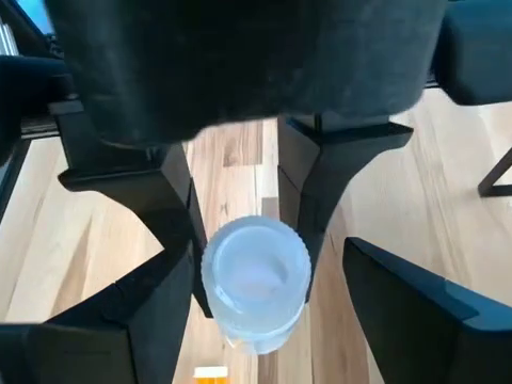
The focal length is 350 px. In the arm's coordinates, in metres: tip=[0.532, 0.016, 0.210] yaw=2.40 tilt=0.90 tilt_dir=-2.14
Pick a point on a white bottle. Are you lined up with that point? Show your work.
White bottle: pixel (257, 260)
Spot straight below the gripper: (275, 251)
Offset right in the picture ≈ -0.005 m
Offset up in the picture ≈ -0.005 m
Picture right, in the arm's axes = (cos(yaw), sin(yaw)) = (cos(2.40), sin(2.40)) = (-0.737, 0.675)
Picture up, in the arm's axes = (-sin(yaw), cos(yaw)) = (-0.675, -0.737)
Move = offset right × picture right + offset up × picture up = -0.005 × (-0.737, 0.675) + (-0.005) × (-0.675, -0.737) = (0.007, 0.000) m
Goal = tip + move = (0.532, 0.016) + (0.007, 0.000) = (0.539, 0.016) m
Distance to move = √(0.007² + 0.000²) = 0.007 m
Lined up (within 0.02 m)? 0.007 < 0.02, so yes
